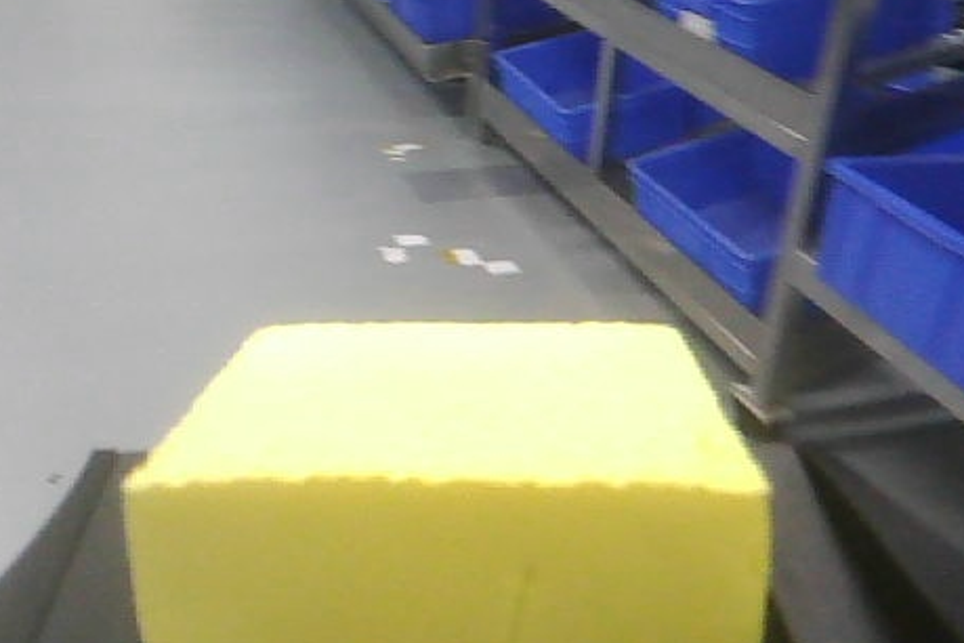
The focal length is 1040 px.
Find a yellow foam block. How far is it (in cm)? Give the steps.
Position in the image: (446, 480)
Edges: (129, 547), (769, 547)
Size in pixels = 769 − 129 = 640 px
Physical size ≈ 5.0 cm
Depth = focal length × physical size ÷ size in pixels = 1040 × 5.0 ÷ 640 = 8.1 cm
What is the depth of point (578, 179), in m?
2.319
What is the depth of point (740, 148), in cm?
217.5
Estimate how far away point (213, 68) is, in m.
3.090
